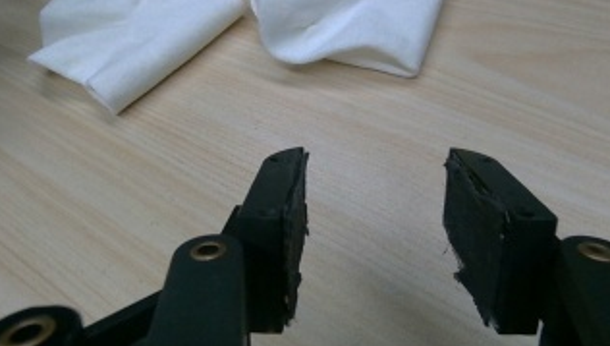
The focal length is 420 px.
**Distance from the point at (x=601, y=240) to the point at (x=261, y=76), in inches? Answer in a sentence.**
The 3D distance between the point at (x=261, y=76) and the point at (x=601, y=240) comes to 6.1 in.

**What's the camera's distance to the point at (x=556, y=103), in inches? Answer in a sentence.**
From the lens, the point at (x=556, y=103) is about 6.2 in away.

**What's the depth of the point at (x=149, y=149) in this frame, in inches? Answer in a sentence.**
The camera's distance to the point at (x=149, y=149) comes out to 7.1 in.

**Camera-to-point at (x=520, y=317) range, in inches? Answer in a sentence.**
Along the camera's viewing axis, the point at (x=520, y=317) is 2.8 in out.

